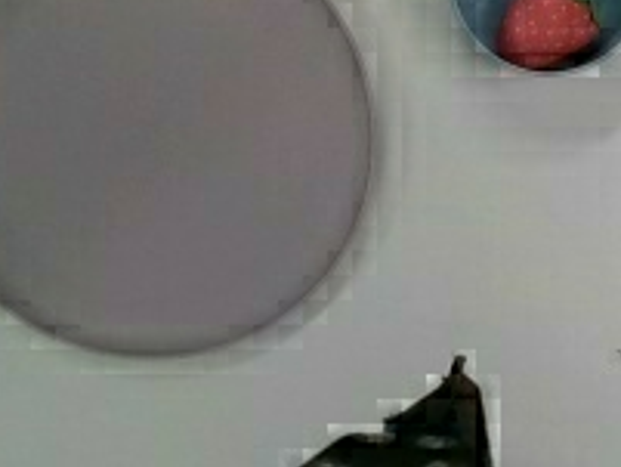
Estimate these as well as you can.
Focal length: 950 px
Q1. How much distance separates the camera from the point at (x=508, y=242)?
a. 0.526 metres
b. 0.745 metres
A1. a

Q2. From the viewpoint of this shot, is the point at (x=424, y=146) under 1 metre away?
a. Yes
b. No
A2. a

